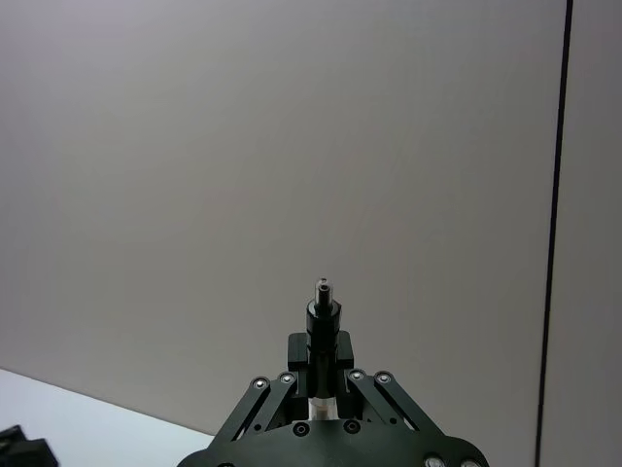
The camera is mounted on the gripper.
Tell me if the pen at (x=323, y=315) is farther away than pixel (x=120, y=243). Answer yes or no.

no

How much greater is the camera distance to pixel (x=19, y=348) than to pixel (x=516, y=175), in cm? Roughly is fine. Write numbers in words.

thirty-seven centimetres

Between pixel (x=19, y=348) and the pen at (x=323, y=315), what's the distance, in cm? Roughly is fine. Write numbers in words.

seventy-nine centimetres

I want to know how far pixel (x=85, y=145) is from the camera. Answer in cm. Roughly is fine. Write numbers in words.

fifty-three centimetres

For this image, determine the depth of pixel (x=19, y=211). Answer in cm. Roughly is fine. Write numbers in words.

sixty-three centimetres

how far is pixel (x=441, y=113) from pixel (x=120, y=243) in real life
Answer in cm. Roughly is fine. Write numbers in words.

forty-five centimetres

